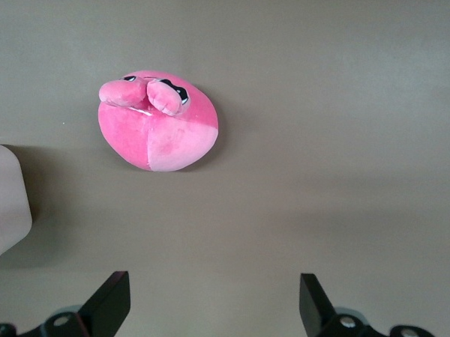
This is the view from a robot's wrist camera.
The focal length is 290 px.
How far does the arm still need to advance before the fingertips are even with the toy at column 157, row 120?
approx. 10.0 inches

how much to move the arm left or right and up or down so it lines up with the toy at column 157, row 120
left 3.8 inches, up 4.2 inches

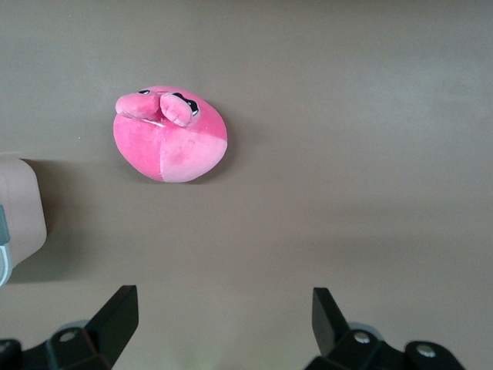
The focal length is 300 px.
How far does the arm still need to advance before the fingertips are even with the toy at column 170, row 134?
approx. 11.5 inches

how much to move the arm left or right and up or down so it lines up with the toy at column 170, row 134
left 4.0 inches, up 4.1 inches

